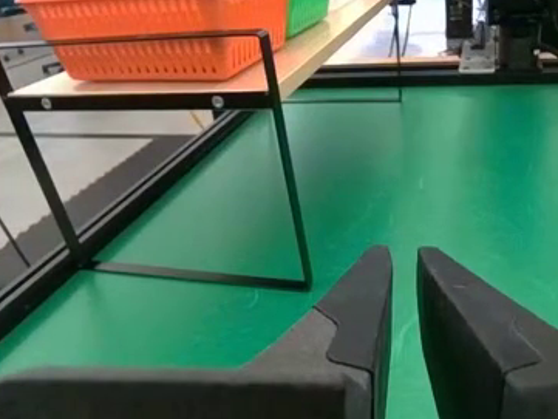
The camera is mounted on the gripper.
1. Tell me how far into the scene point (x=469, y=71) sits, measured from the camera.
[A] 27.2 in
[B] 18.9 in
A
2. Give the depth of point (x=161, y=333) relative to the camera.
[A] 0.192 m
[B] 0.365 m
B
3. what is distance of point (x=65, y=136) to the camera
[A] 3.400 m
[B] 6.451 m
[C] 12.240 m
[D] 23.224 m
A
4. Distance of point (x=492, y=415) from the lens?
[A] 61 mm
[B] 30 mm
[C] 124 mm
A
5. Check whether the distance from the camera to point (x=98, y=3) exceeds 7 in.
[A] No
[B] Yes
B
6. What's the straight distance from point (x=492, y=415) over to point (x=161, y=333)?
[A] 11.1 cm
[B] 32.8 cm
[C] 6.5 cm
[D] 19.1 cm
B
